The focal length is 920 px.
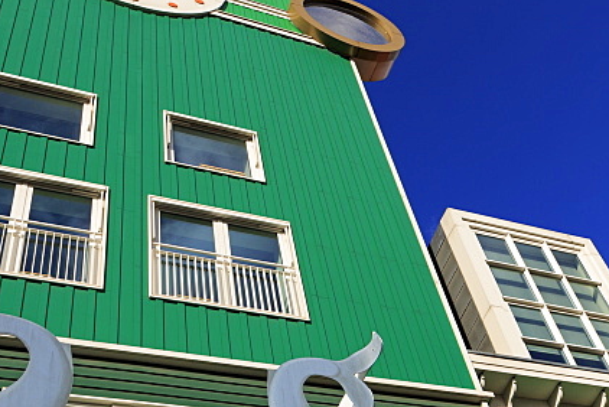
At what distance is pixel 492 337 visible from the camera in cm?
1673

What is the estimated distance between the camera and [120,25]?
1858cm

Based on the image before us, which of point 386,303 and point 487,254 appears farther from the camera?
point 487,254

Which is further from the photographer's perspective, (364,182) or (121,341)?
(364,182)

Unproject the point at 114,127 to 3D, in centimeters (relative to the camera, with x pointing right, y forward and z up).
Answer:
(-315, 1599, 130)

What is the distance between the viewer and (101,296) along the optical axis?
12.8 meters

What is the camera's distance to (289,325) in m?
13.7

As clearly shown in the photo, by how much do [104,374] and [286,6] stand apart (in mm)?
13063

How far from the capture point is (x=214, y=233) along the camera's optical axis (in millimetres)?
14959

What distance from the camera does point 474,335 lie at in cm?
1758

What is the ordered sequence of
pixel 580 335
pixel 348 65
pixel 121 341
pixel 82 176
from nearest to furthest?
pixel 121 341, pixel 82 176, pixel 580 335, pixel 348 65

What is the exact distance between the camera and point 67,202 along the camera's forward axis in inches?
568

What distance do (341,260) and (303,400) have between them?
516 cm

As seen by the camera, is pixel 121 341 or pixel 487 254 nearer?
pixel 121 341

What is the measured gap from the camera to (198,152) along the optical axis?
1657cm

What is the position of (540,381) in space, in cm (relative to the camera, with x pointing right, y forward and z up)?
(386, 1483, -292)

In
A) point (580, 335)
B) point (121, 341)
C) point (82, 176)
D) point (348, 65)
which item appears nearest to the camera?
point (121, 341)

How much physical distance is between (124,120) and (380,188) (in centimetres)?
480

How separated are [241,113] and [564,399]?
791 cm

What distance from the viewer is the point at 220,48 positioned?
1941 centimetres

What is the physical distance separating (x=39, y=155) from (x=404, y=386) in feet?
21.6

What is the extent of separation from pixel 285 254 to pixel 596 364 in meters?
6.35

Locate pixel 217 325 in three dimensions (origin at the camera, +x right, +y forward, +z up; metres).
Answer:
(-1.17, 13.14, -1.67)
